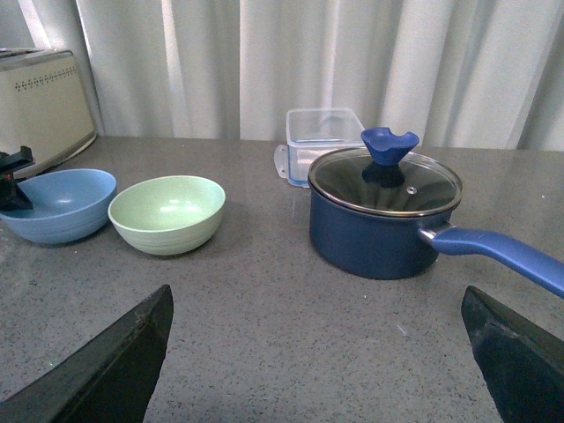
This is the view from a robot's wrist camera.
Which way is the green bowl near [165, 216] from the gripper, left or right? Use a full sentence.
With respect to the fingers, the green bowl near [165, 216] is located on the left.
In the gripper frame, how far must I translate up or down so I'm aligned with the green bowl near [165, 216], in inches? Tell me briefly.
It's 6.6 inches down.
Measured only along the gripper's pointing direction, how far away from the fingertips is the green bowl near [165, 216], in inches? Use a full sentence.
Along the tool axis, the green bowl near [165, 216] sits beyond the tool tip by 13.0 inches.
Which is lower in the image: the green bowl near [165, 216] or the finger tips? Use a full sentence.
In the image, the finger tips appear lower than the green bowl near [165, 216].
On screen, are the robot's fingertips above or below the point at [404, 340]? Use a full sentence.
In the photo, the robot's fingertips are above the point at [404, 340].
